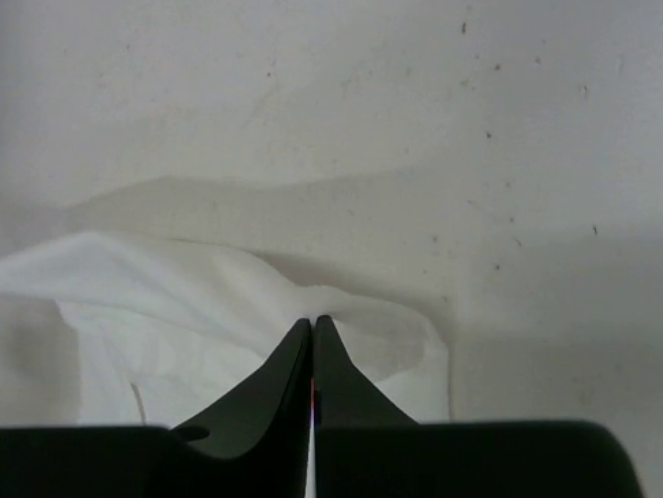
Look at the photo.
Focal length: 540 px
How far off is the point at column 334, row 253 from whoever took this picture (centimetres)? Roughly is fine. ~24 cm
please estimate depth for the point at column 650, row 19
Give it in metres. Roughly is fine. ~0.15 m
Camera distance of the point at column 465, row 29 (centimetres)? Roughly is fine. ~19 cm
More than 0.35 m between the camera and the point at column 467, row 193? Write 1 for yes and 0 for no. 0
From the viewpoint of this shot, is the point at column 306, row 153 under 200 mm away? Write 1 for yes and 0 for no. 0
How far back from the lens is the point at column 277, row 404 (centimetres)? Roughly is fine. ~9 cm
